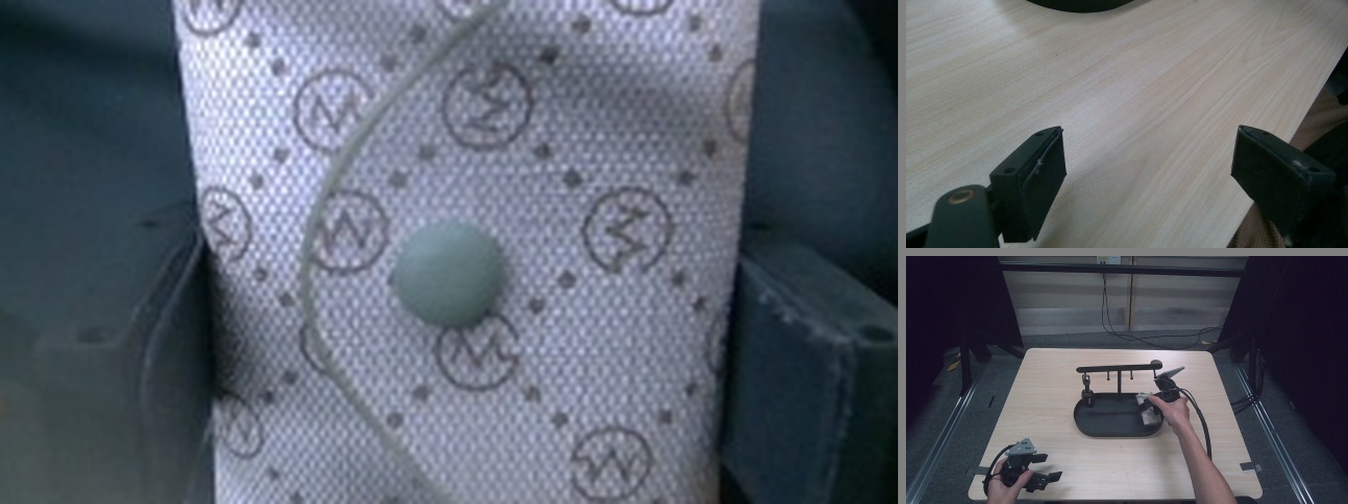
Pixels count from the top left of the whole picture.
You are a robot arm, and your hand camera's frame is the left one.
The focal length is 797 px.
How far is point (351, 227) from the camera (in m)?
0.077
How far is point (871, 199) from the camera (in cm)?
11.6
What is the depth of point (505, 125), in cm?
7.3
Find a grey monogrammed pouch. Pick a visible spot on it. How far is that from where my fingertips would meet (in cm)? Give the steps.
Where the fingertips would meet: at (437, 254), depth: about 11.2 cm
Grey monogrammed pouch: at (480, 224), depth: about 7.6 cm
Ahead = object depth - fingertip depth = 7.6 - 11.2 = -3.6 cm
Right of the fingertips: about 0.1 cm
Down from the fingertips: about -0.5 cm
Straight-line distance = sqrt(ahead^2 + right^2 + down^2) = sqrt((-3.6)^2 + 0.1^2 + (-0.5)^2) = 3.6 cm
